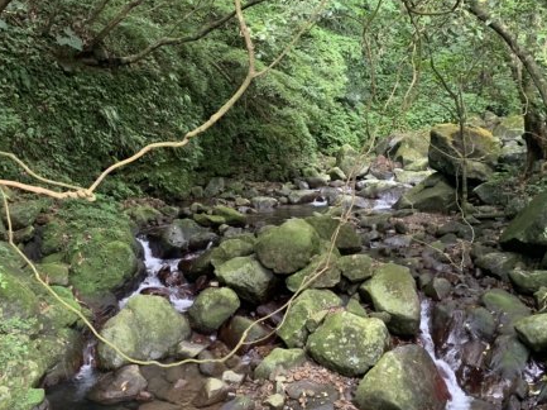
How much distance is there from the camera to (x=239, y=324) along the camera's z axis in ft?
22.9

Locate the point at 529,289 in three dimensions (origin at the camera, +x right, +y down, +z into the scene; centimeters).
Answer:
(330, 109, 697)

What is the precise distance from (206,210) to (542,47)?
652 cm

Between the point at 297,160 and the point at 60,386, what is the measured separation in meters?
10.5

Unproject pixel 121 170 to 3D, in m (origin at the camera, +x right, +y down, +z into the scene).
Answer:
(-3.03, -0.69, 10.49)

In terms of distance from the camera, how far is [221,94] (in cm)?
1248

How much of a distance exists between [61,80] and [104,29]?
1.20 m

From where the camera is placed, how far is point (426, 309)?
716 centimetres

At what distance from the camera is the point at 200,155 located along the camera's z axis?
39.3 ft

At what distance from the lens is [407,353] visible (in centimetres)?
590

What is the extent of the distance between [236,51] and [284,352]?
24.9 ft

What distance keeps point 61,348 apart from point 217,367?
186 cm

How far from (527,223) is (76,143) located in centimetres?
744

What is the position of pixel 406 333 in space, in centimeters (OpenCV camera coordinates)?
(167, 162, 672)

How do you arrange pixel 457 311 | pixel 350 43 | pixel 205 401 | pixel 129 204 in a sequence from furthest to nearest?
pixel 350 43, pixel 129 204, pixel 457 311, pixel 205 401

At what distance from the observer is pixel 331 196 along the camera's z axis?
13456 millimetres

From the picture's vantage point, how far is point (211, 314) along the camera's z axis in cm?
704

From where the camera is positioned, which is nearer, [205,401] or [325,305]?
[205,401]

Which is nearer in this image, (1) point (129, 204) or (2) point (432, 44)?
(2) point (432, 44)

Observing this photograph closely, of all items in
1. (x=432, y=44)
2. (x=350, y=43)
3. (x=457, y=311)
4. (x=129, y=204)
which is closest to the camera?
(x=457, y=311)

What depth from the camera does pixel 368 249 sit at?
896 centimetres

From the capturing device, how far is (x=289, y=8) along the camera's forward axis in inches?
257

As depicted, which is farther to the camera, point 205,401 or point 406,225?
point 406,225
